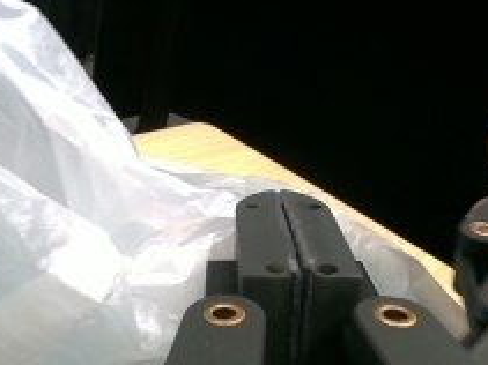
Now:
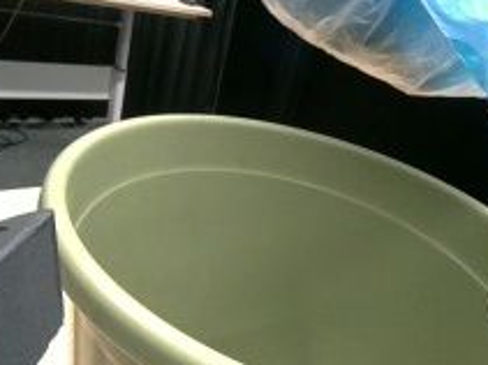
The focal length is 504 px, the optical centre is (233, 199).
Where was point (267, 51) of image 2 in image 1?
out of view
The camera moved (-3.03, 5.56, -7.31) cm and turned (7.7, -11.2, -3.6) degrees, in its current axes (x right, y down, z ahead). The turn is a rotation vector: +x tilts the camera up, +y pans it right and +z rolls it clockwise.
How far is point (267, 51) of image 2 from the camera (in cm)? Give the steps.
In image 1: out of view, so can't triangulate
Depth by eye ~ 186.9 cm
